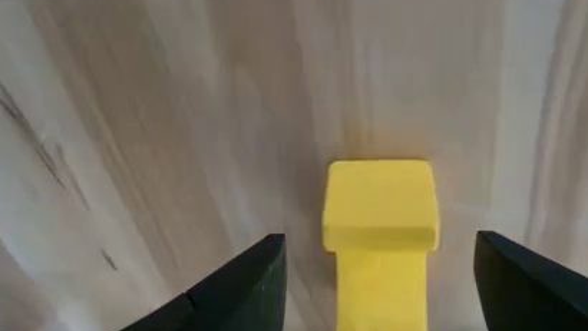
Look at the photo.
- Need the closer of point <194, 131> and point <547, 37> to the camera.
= point <547, 37>
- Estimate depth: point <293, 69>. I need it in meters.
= 0.127
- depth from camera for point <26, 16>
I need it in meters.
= 0.129
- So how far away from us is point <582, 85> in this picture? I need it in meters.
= 0.117
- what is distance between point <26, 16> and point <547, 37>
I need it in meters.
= 0.134
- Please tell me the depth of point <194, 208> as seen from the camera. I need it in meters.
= 0.162
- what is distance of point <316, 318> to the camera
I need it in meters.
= 0.191
